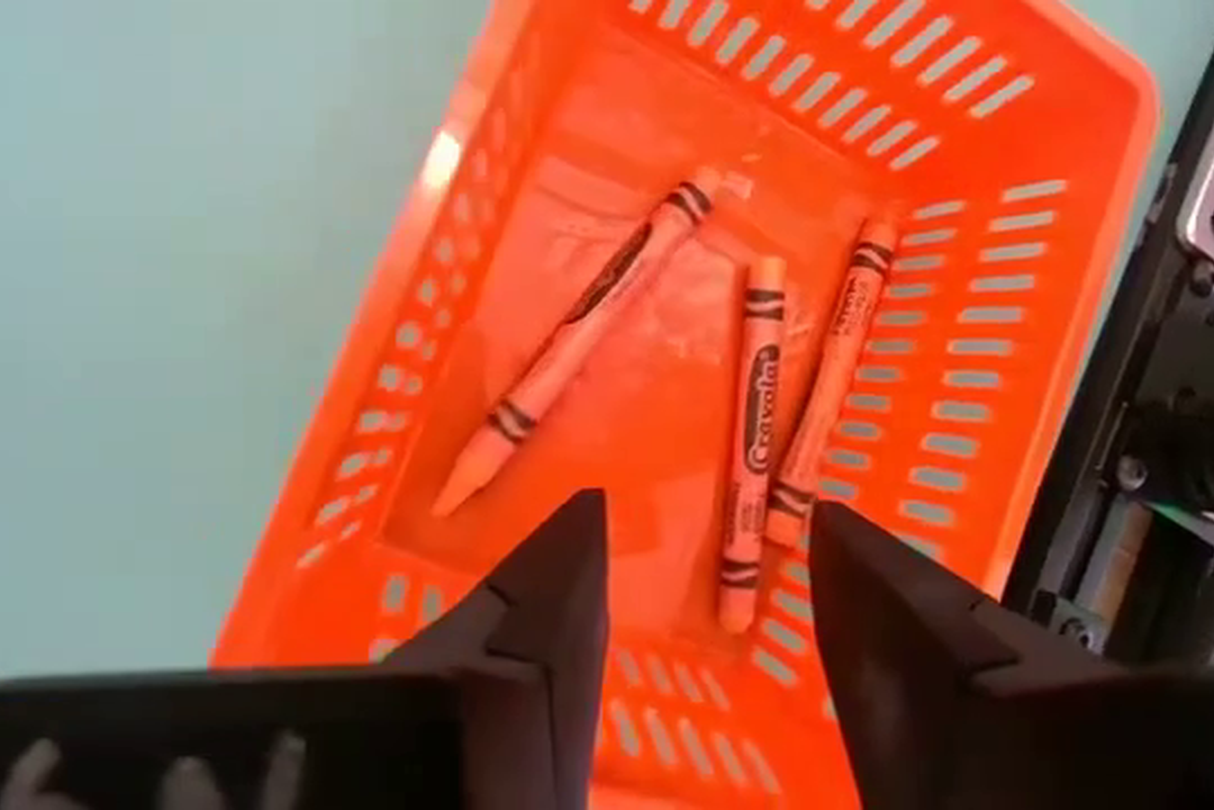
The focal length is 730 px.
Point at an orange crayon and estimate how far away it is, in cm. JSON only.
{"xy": [880, 232], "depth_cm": 17.3}
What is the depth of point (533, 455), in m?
0.155
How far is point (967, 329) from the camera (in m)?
0.150
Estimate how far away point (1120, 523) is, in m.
0.193
